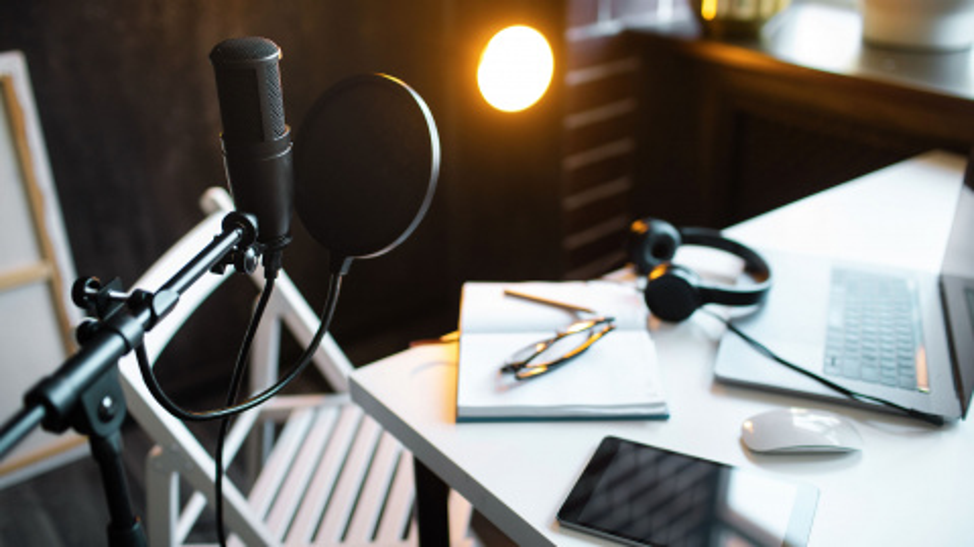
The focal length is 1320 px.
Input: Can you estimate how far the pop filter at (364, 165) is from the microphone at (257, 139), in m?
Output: Just about 0.11 meters.
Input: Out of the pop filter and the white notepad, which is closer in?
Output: The pop filter is closer to the camera.
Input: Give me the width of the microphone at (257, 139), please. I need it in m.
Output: I'd put it at 0.05 meters.
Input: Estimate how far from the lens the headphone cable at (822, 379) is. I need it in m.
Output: Estimated at 1.37 meters.
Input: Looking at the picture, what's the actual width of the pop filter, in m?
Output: Something like 0.16 meters.
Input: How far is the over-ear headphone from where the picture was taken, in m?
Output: That's 1.48 meters.
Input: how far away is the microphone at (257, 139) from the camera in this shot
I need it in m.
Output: Somewhere near 1.04 meters.
